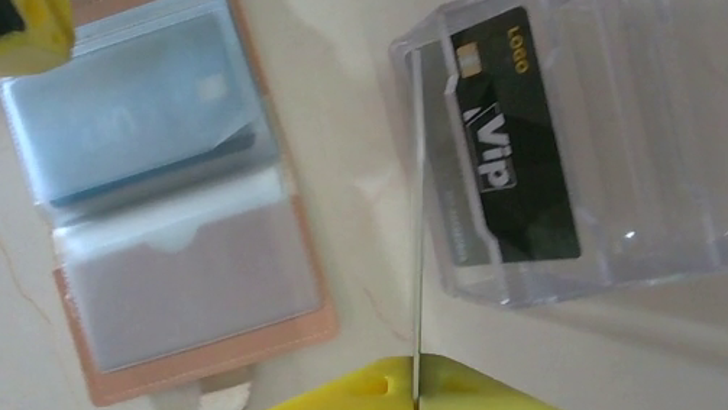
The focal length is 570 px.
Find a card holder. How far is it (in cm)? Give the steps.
Location: (152, 152)
Endpoints: (47, 214), (281, 144)
Size in pixels = √((281 - 47)² + (214 - 144)²) = 244 px
Actual size ≈ 9.5 cm
Distance from the camera = focal length × actual size / size in pixels = 570 × 9.5 / 244 = 22.2 cm
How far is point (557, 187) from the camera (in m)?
0.187
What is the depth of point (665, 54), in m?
0.227
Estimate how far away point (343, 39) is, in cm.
22.8
